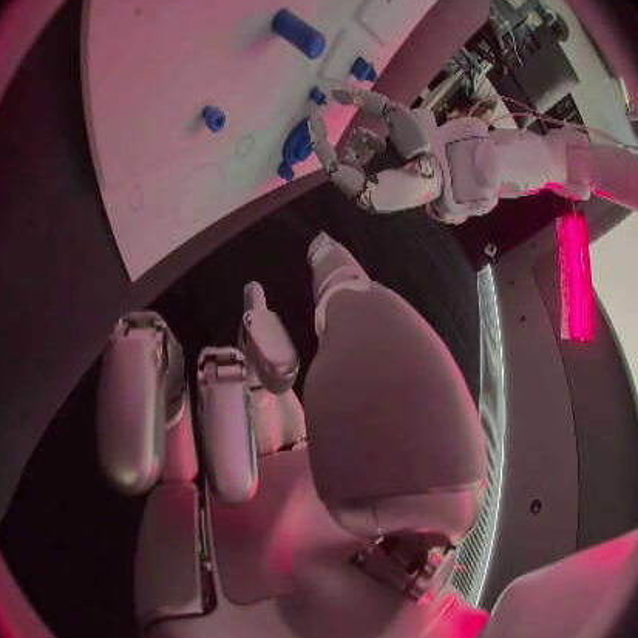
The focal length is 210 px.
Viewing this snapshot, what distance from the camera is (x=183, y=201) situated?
16.2cm

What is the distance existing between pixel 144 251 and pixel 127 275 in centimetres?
3.4

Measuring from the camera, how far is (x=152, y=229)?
0.484 feet

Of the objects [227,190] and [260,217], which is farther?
[260,217]

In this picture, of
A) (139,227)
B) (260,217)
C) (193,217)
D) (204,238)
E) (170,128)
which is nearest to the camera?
(170,128)

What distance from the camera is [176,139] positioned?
0.109 m

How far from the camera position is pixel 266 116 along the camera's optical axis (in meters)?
0.169

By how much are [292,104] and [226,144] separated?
0.086m

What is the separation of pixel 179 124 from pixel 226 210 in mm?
141

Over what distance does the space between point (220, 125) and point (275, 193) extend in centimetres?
26.2

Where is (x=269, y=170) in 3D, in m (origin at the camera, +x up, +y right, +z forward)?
(0.165, -0.067, 0.256)

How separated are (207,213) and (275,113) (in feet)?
0.390

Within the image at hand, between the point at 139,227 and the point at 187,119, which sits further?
the point at 139,227

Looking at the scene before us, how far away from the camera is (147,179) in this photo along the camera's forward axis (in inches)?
4.33

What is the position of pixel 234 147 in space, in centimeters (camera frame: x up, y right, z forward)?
(13.6, -8.2, 16.8)

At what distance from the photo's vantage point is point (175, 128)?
0.334 feet

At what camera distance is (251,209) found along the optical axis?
324 millimetres

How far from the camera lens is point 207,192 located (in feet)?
0.608

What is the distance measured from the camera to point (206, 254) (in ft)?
0.952

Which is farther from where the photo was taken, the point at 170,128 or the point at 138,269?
the point at 138,269

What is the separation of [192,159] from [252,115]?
0.066 meters

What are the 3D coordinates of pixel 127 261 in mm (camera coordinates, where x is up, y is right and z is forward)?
(44, -177, 140)

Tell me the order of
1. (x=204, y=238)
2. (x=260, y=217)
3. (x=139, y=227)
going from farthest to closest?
1. (x=260, y=217)
2. (x=204, y=238)
3. (x=139, y=227)
